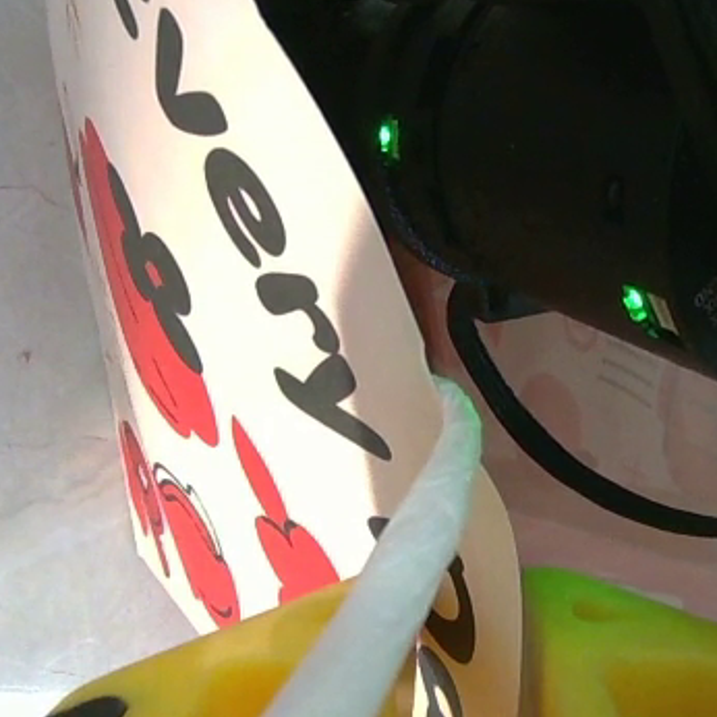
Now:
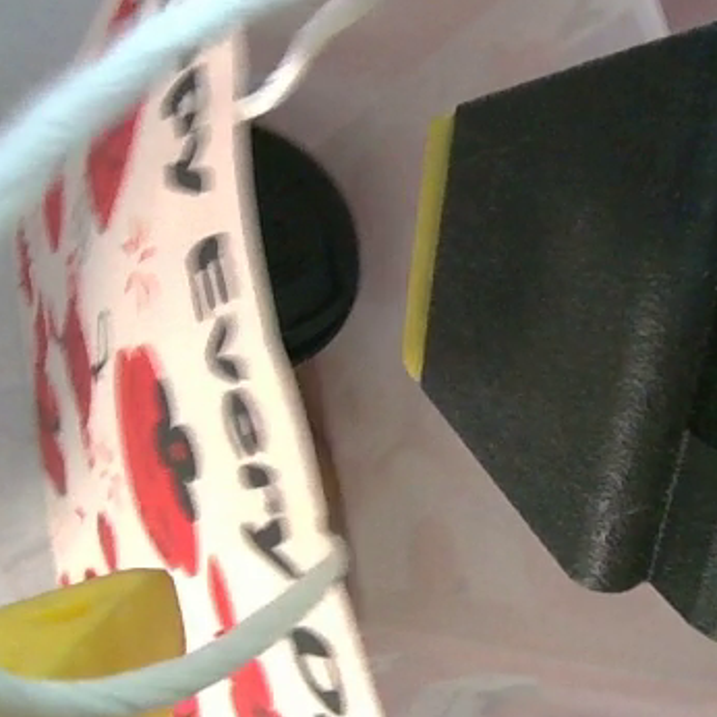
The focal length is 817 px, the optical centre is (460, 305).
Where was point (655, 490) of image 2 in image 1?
moved
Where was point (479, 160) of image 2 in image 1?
moved
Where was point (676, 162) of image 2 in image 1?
moved
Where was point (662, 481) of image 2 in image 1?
moved
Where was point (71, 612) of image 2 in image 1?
on the gripper
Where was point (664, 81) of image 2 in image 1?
moved
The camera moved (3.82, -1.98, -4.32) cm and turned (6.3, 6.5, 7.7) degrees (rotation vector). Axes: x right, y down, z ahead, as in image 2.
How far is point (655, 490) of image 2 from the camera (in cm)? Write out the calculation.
In image 1: it moved, so can't triangulate
Depth by eye ≈ 8.5 cm
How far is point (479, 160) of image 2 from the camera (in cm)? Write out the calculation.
In image 1: it moved, so can't triangulate
Depth by eye ≈ 9.4 cm
